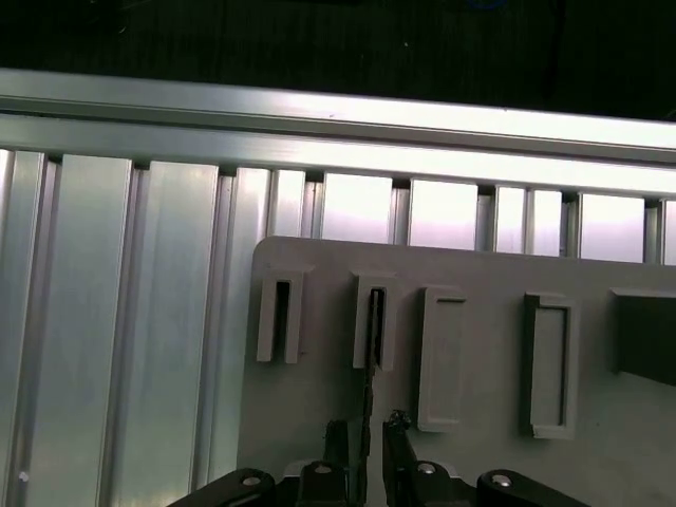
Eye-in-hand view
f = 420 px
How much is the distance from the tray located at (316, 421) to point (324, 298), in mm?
53mm
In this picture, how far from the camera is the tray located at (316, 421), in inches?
7.0in
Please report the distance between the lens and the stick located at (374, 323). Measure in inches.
6.2in
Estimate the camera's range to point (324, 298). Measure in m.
0.181m
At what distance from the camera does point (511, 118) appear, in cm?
19.1cm
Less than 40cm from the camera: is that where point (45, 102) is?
Yes
